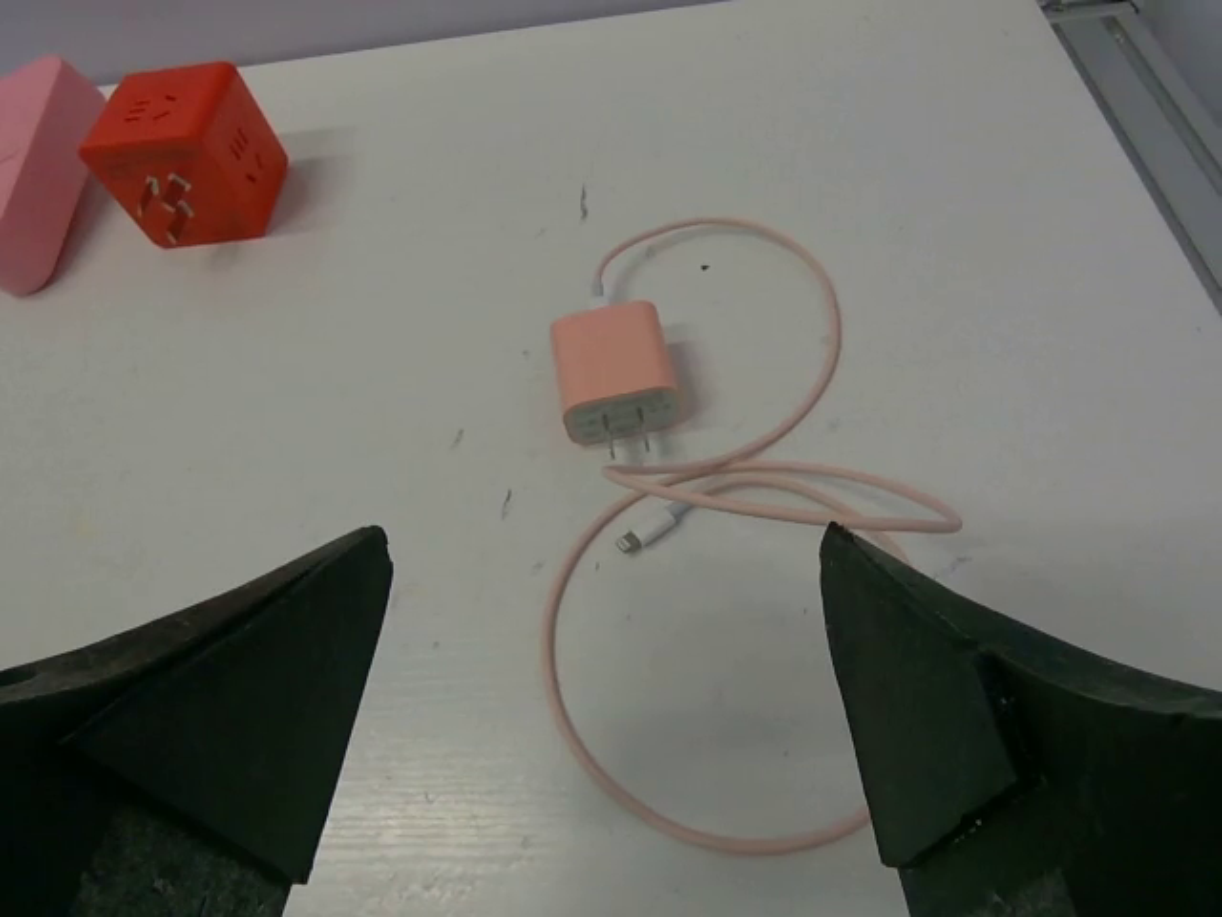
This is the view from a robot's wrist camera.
[request] How much jaw opening does the pink plug require? Answer in mm.
[reply] 40 mm.
[request] how far away is the pink plug at x=615, y=377 from the red cube at x=184, y=157
Answer in mm.
[reply] 233 mm.
[request] Camera-wise, the pink plug or the pink strip, which is closer?
[reply] The pink plug.
